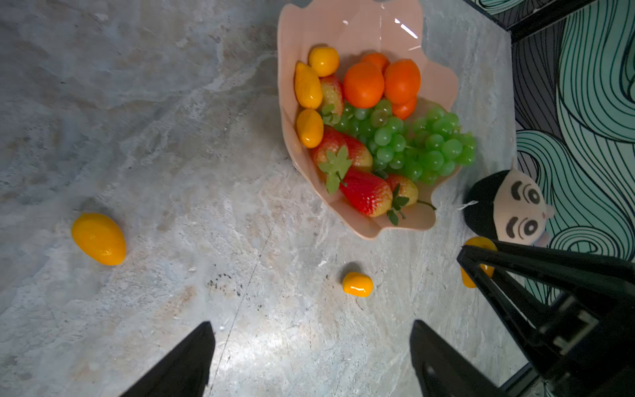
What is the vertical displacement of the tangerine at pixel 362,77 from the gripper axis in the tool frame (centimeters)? 9.2 cm up
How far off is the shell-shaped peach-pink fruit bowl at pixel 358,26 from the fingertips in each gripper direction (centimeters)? 5.1 cm right, 14.0 cm up, 24.1 cm forward
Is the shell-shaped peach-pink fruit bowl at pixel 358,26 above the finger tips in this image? Yes
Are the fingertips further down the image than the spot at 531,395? No
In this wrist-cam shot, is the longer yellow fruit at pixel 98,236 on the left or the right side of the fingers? Left
